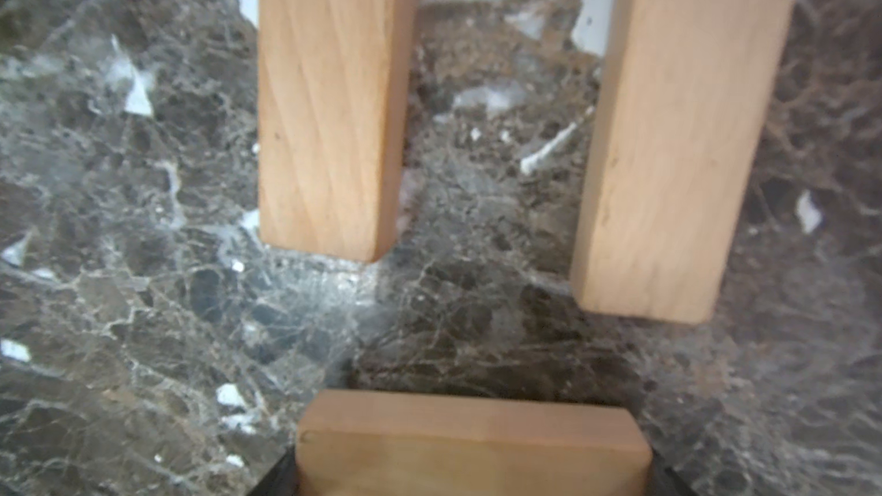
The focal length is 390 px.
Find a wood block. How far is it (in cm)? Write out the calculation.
Pixel: (411, 465)
Opposite edges: (297, 458), (646, 479)
Apparent span = sqrt((646 - 297)^2 + (479 - 458)^2) = 350 px
True span: about 7.4 cm
Depth = focal length * true span / apparent span = 390 * 7.4 / 350 = 8.2 cm
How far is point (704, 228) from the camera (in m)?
0.07
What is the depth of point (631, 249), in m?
0.07
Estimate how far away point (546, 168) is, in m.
0.08
